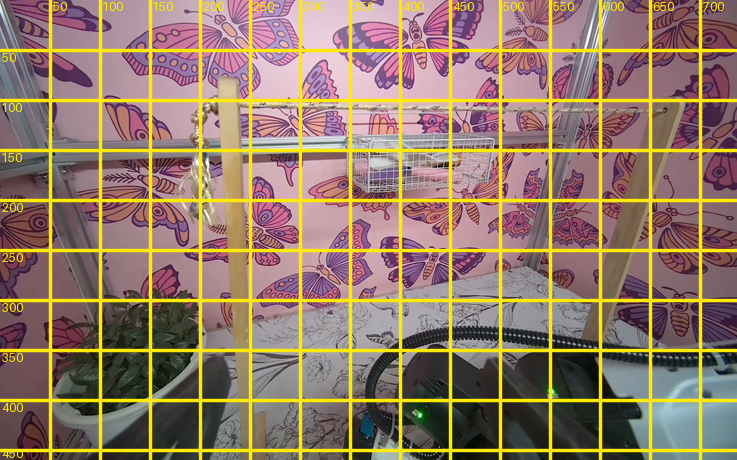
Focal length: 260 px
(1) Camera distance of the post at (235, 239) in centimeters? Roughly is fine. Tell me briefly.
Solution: Looks like 19 centimeters.
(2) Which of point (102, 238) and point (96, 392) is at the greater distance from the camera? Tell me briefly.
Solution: It would be point (102, 238).
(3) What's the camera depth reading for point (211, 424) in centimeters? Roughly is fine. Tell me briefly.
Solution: I'd say 8 centimeters.
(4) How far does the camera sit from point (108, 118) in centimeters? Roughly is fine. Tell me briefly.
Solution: Approximately 44 centimeters.
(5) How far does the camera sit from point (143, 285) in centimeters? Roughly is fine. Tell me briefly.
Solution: Point (143, 285) sits about 54 centimeters away.
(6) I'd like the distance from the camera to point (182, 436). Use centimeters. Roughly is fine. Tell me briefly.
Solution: Close to 7 centimeters.
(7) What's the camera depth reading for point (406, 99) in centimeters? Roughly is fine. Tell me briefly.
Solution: Roughly 61 centimeters.
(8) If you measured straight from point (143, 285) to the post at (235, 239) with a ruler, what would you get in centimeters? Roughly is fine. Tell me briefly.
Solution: Close to 51 centimeters.
